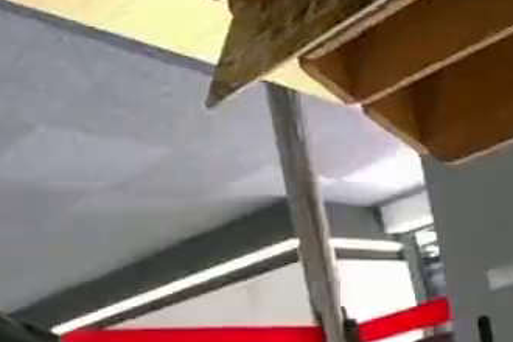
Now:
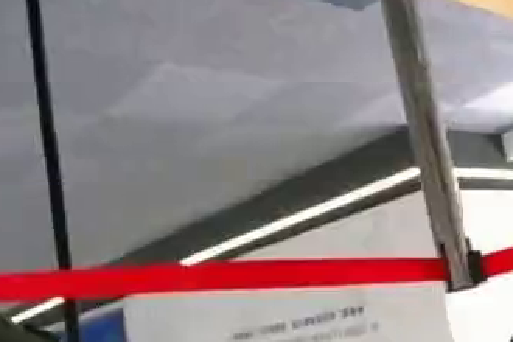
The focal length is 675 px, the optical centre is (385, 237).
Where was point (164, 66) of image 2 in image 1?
[38, 130]
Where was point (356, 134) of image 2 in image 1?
[234, 205]
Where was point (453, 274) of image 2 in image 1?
[329, 341]
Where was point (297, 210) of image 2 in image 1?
[173, 280]
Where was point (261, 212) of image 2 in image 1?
[136, 281]
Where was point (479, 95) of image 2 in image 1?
[356, 169]
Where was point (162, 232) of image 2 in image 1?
[31, 299]
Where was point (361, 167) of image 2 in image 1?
[242, 236]
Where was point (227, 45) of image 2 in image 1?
[108, 113]
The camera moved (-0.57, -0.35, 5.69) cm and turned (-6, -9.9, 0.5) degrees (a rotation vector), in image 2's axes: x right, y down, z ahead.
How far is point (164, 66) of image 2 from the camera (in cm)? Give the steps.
Match in image 1: (38, 130)
Lens distortion: small
Corrected for the turn = (38, 130) rotated by (6, 9.9, -0.5) degrees = (168, 68)
Parallax in x = 168 - 164 = 4 px, too small to triangulate
Depth ≈ 220.7 cm
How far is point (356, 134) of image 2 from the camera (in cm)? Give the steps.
Match in image 1: (234, 205)
Lens distortion: small
Corrected for the turn = (234, 205) rotated by (6, 9.9, -0.5) degrees = (352, 136)
Parallax in x = 352 - 356 = -4 px, too small to triangulate
Depth ≈ 329.1 cm
